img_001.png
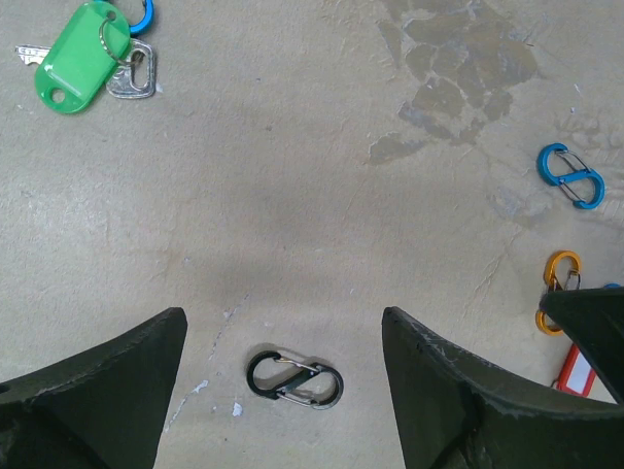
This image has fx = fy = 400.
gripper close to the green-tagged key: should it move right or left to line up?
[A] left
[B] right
[A] left
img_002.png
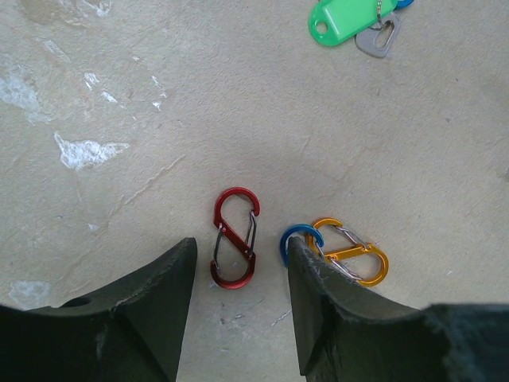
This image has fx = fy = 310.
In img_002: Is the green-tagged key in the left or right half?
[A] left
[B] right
[B] right
